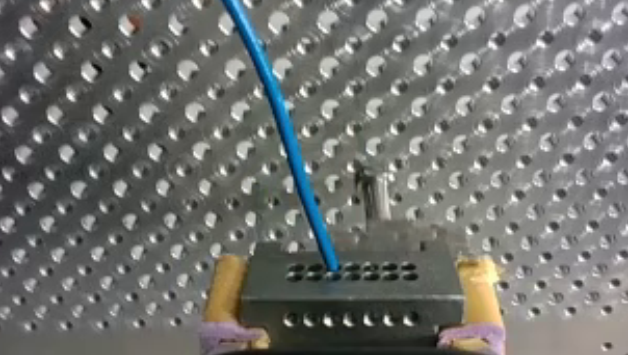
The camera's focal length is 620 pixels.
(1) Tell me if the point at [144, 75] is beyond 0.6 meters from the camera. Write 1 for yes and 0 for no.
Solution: 0
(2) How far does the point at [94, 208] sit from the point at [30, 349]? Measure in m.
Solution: roughly 0.116 meters
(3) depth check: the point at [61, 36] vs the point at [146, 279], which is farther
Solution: the point at [146, 279]
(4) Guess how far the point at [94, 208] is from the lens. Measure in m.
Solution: roughly 0.320 meters
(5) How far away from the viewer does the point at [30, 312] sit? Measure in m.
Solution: roughly 0.357 meters
